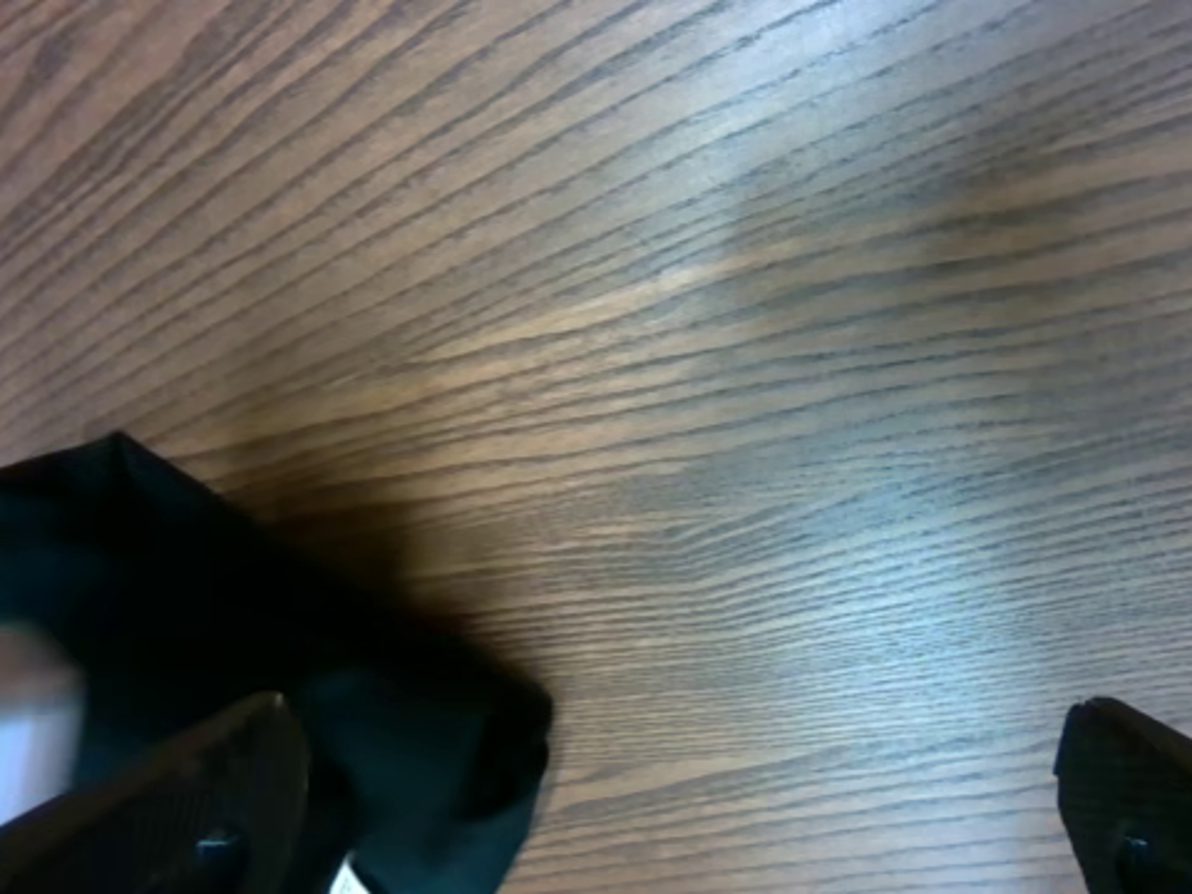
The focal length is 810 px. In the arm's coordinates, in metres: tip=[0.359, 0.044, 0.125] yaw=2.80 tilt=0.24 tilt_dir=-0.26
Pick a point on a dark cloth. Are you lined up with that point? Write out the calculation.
Dark cloth: at (95, 510)
Going straight down, the gripper lands at: (804, 363)
Offset right in the image ≈ -0.221 m
Offset up in the image ≈ -0.059 m
Image right, in the arm's axes = (cos(yaw), sin(yaw)) = (cos(2.80), sin(2.80)) = (-0.942, 0.335)
Image up, in the arm's axes = (-sin(yaw), cos(yaw)) = (-0.335, -0.942)
Move = offset right × image right + offset up × image up = -0.221 × (-0.942, 0.335) + (-0.059) × (-0.335, -0.942) = (0.228, -0.018) m
Target = tip + move = (0.359, 0.044) + (0.228, -0.018) = (0.587, 0.026) m
Distance to move = √(0.228² + (-0.018)²) = 0.229 m
Lined up (within 0.02 m)? 0.229 ≥ 0.02, so no
